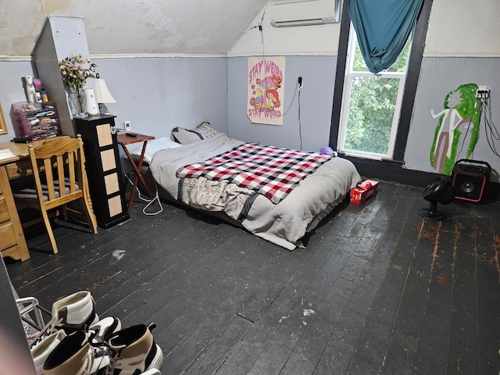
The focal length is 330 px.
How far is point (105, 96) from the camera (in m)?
2.836
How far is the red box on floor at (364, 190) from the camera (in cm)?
343.9
